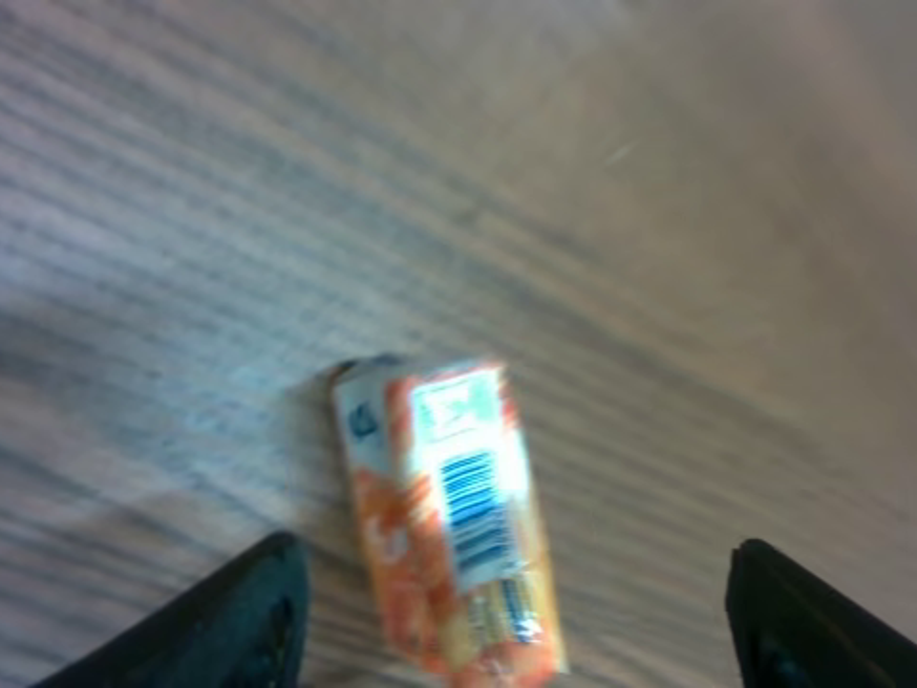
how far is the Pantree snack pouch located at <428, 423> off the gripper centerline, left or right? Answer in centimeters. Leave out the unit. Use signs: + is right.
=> -1.9
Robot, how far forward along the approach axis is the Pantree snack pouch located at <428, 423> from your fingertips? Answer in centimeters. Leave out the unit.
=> 3.5
